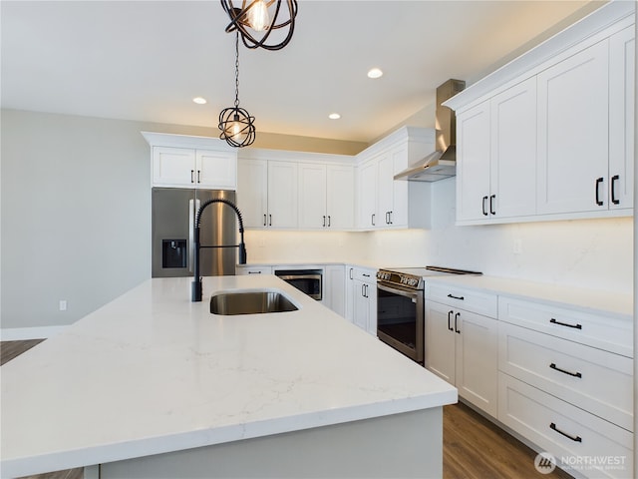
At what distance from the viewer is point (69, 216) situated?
4.15 meters

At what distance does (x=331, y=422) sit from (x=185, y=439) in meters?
0.26

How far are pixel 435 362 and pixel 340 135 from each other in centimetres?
354

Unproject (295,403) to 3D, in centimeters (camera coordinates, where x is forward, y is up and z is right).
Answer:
(64, -33, -5)

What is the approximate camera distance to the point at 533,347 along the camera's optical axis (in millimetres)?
1829

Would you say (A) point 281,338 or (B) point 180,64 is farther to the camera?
(B) point 180,64

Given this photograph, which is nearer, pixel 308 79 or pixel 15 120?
pixel 308 79

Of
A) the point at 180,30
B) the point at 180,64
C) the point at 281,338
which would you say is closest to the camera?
the point at 281,338

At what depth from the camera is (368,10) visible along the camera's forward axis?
87.1 inches

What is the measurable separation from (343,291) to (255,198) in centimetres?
178

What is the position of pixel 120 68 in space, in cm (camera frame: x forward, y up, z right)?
(296, 158, -184)

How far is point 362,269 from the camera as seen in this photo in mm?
4012

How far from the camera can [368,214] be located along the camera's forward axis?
4.45 meters

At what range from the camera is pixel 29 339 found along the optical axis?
4012 mm

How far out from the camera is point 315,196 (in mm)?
4680

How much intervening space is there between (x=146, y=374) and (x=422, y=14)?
267 centimetres

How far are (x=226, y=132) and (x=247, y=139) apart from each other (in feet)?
0.63

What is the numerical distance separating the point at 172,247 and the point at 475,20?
3.66 m

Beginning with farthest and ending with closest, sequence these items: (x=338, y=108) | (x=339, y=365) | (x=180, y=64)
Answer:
(x=338, y=108) > (x=180, y=64) > (x=339, y=365)

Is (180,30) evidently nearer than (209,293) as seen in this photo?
No

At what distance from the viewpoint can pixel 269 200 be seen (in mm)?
4449

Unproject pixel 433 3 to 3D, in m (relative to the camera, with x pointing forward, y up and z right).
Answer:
(2.14, 1.57, 0.76)

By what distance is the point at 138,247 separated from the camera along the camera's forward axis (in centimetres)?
432
